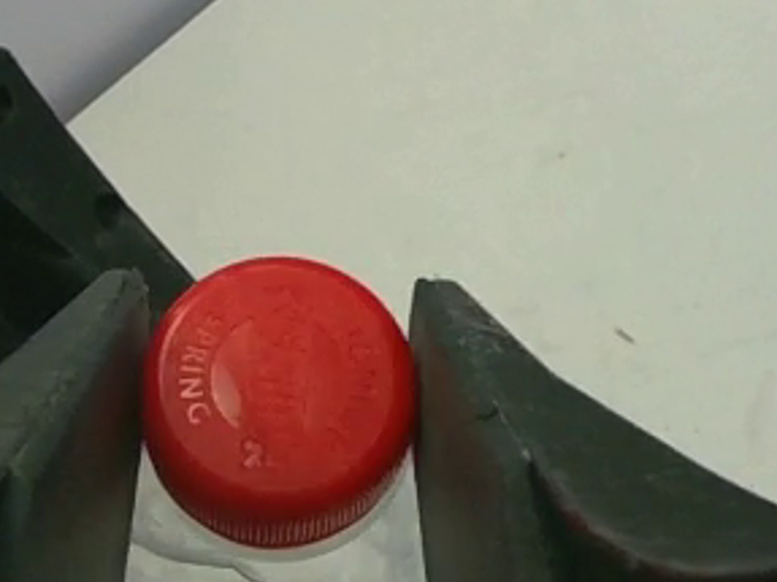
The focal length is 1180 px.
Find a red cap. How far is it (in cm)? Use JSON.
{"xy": [277, 355], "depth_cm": 12.7}
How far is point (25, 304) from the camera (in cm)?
24.9
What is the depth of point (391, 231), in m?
0.697
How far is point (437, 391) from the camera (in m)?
0.114
